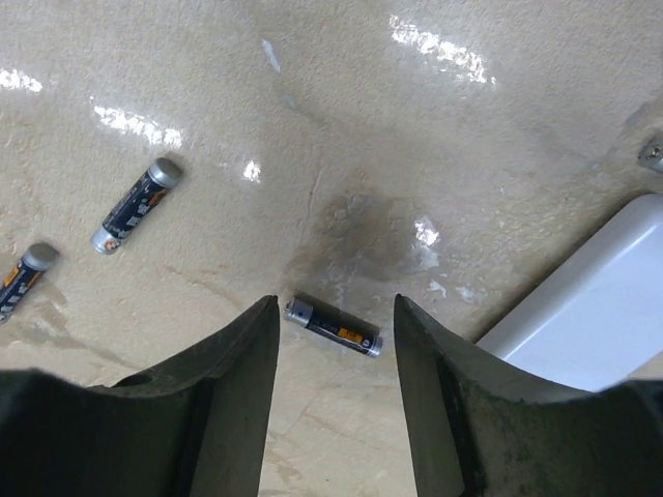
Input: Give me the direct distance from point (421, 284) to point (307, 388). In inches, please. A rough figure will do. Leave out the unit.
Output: 3
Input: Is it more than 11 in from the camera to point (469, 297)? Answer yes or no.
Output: no
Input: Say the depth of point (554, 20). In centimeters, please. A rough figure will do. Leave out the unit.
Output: 12
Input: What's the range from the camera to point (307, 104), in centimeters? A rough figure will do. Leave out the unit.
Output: 13
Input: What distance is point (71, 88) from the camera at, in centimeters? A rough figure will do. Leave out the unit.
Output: 13
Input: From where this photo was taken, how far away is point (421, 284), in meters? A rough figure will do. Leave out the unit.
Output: 0.16
